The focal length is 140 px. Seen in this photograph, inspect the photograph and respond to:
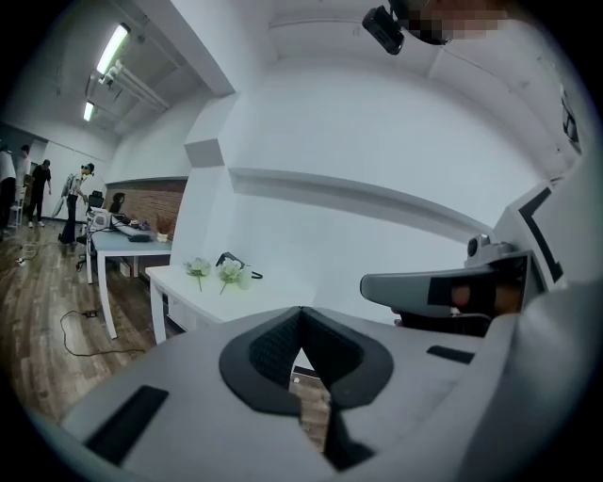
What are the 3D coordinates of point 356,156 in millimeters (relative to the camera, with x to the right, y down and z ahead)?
(348, -504, 773)

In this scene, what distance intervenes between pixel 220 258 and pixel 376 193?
1.128m

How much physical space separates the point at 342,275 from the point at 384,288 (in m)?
0.845

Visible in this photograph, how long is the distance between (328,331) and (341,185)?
0.944 m

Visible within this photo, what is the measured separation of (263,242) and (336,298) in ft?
2.120

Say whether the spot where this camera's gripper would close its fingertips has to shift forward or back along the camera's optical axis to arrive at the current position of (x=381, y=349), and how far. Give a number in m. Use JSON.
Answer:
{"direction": "back", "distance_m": 0.061}

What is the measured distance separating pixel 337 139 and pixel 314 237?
0.671 meters

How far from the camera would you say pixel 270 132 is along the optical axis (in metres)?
0.895

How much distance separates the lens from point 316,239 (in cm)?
94.9

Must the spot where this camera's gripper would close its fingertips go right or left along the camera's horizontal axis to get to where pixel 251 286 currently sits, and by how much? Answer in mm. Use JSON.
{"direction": "left", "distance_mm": 276}

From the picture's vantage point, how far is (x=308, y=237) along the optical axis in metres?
0.958

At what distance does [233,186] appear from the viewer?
41.29 inches

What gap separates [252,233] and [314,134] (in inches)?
32.84

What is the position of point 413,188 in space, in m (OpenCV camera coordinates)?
(0.679, -0.300, 0.699)

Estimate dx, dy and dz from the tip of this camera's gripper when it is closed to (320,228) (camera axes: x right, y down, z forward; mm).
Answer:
(132, -123, 839)

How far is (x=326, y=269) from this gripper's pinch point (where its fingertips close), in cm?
84.3

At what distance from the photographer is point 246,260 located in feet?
3.368

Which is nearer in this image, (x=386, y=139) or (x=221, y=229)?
(x=386, y=139)

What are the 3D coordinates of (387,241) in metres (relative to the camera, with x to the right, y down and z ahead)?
(0.585, 0.020, 0.864)

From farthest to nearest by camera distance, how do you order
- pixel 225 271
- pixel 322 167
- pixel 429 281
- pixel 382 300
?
pixel 322 167
pixel 225 271
pixel 382 300
pixel 429 281

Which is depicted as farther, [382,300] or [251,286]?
[251,286]

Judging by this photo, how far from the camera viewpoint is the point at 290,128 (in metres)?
0.868

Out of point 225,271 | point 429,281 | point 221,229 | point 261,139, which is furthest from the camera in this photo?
point 221,229

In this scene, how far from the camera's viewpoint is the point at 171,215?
1.251m

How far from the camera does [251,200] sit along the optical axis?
1056 millimetres

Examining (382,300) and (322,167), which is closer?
(382,300)

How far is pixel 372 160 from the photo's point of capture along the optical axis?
75.4 centimetres
